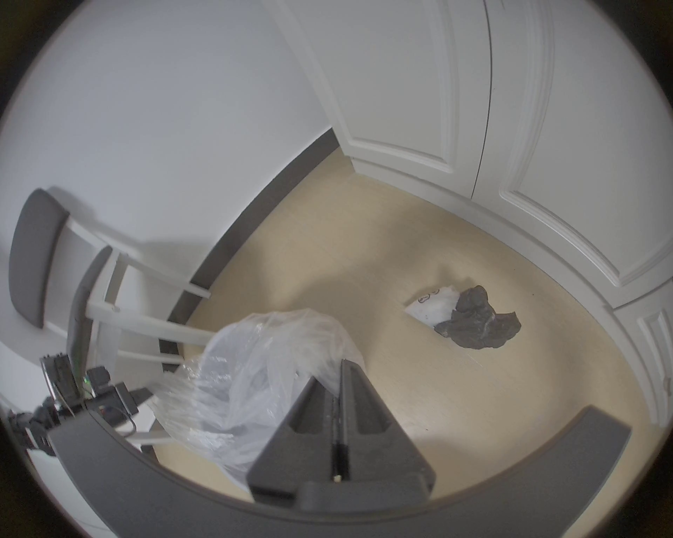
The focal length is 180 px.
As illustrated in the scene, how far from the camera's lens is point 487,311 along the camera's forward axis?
17.6 cm

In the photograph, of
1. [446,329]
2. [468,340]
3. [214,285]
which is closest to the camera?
[468,340]

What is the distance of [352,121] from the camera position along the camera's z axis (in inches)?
14.43

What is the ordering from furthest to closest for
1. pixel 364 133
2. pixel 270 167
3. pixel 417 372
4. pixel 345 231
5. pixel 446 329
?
pixel 270 167 → pixel 345 231 → pixel 364 133 → pixel 417 372 → pixel 446 329

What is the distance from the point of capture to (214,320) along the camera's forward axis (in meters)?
0.579

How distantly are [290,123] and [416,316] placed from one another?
722 millimetres

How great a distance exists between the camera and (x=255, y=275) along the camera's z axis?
0.586 metres

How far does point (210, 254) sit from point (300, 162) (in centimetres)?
49.9

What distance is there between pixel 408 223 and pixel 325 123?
549 millimetres

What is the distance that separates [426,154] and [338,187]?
0.343 metres

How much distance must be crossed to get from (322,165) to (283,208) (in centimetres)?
25.0

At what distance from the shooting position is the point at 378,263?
17.13 inches

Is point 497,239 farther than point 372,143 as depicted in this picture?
No

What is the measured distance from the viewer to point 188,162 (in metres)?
0.394

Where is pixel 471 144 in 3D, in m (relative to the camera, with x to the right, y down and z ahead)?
(0.220, -0.205, 0.213)

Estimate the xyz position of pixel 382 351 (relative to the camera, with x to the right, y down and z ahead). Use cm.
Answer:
(9.7, 17.0, 35.5)

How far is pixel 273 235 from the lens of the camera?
627mm

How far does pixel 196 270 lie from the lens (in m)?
0.595

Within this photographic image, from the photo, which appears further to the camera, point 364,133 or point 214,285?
point 214,285

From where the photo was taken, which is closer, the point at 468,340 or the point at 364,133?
the point at 468,340

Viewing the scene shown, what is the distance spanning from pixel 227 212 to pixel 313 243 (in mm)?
351

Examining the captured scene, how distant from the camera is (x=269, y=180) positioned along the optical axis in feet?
2.013

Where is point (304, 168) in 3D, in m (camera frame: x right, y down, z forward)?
(-0.131, -0.415, 0.673)
